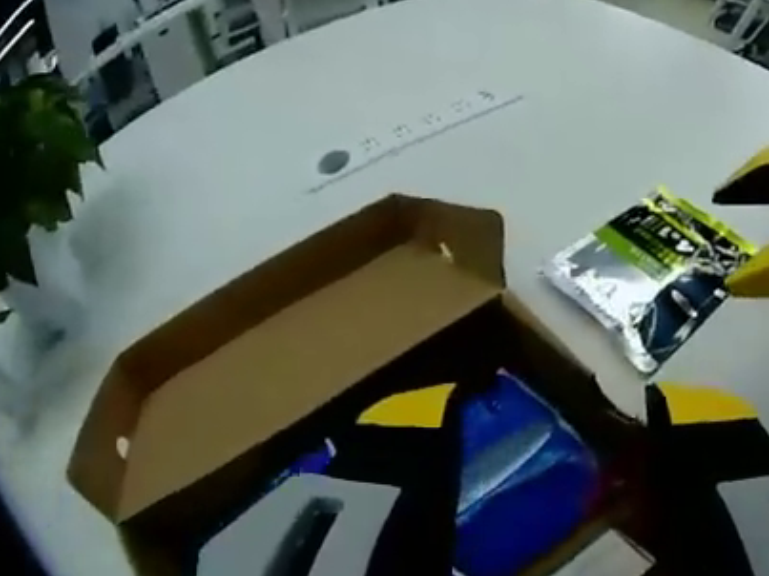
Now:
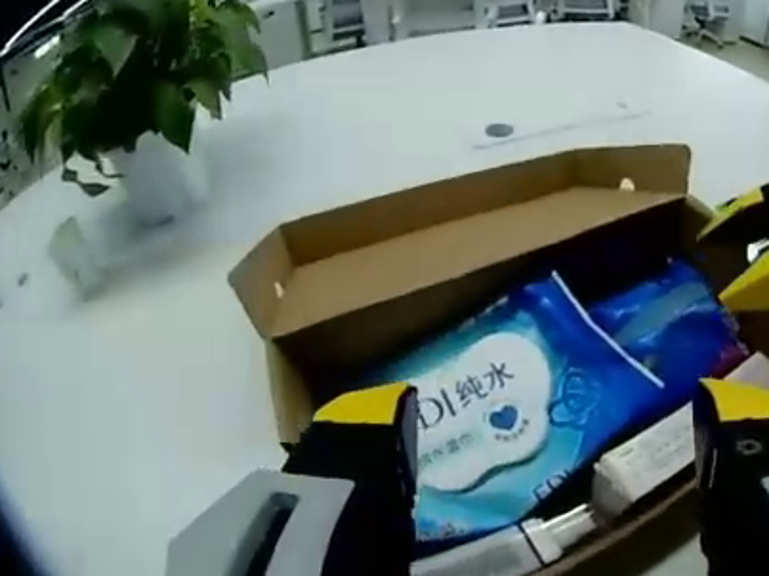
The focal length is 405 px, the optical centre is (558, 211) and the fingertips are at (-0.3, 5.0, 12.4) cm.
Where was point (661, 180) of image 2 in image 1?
[477, 258]
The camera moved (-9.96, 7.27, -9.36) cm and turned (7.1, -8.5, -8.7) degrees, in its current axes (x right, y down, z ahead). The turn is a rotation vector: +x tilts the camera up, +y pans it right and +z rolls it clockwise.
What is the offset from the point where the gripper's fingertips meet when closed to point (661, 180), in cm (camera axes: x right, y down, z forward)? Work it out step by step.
Same point in image 1: (477, 258)
Lens distortion: small
Without the rotation = (477, 258) rotated by (-7.1, 8.5, 8.7) degrees = (527, 300)
Disparity in x = 527 − 661 = -134 px
Pixels from centre = 527 − 558 = -31 px
Depth = (focal length × move right − pixels from centre × move ahead) / disparity = (405 × (-9.96) − (-31) × (-9.36)) / (-134) = (-4033.8 − 290.16) / (-134) = -4323.96 / (-134) = 32.3 cm
Right of the camera ≈ 8.4 cm
Down from the camera ≈ -2.5 cm
From the fingertips = (right, down, depth) − fingertips = (8.4, -2.5, 32.3) − (-0.3, 5.0, 12.4) = (8.7, -7.5, 19.9) cm
Would the fingertips close on that exact spot? no
